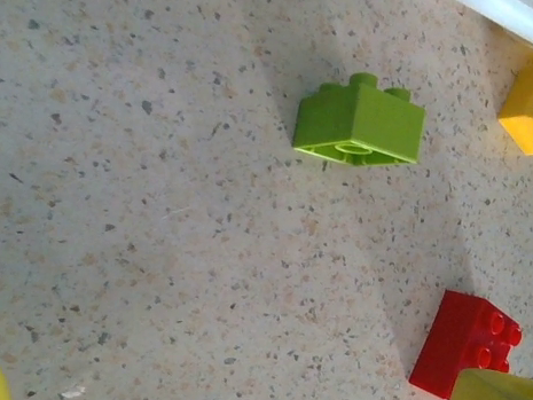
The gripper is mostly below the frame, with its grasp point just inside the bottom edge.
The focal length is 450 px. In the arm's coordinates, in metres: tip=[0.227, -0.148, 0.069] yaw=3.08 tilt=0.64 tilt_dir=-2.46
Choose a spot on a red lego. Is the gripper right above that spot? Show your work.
Red lego: at (472, 335)
Where the gripper would land: (141, 322)
Gap right in the picture ~ 0.144 m
Gap up in the picture ~ -0.019 m
Picture right, in the arm's axes = (cos(yaw), sin(yaw)) = (cos(3.08), sin(3.08)) = (-0.998, 0.062)
Picture up, in the arm's axes = (-sin(yaw), cos(yaw)) = (-0.062, -0.998)
Move = gap right * picture right + gap up * picture up = 0.144 * (-0.998, 0.062) + (-0.019) * (-0.062, -0.998) = (-0.143, 0.028) m
New position = tip + move = (0.227, -0.148) + (-0.143, 0.028) = (0.084, -0.120) m
Length of the move = sqrt((-0.143)**2 + 0.028**2) = 0.146 m
Lined up (within 0.02 m)? 0.146 >= 0.02, so no
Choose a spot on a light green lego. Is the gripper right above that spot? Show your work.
Light green lego: at (358, 124)
Where the gripper would land: (141, 322)
Gap right in the picture ~ 0.060 m
Gap up in the picture ~ 0.064 m
Picture right, in the arm's axes = (cos(yaw), sin(yaw)) = (cos(3.08), sin(3.08)) = (-0.998, 0.062)
Picture up, in the arm's axes = (-sin(yaw), cos(yaw)) = (-0.062, -0.998)
Move = gap right * picture right + gap up * picture up = 0.060 * (-0.998, 0.062) + 0.064 * (-0.062, -0.998) = (-0.064, -0.060) m
New position = tip + move = (0.227, -0.148) + (-0.064, -0.060) = (0.163, -0.208) m
Length of the move = sqrt((-0.064)**2 + (-0.060)**2) = 0.088 m
Lined up (within 0.02 m)? 0.088 >= 0.02, so no
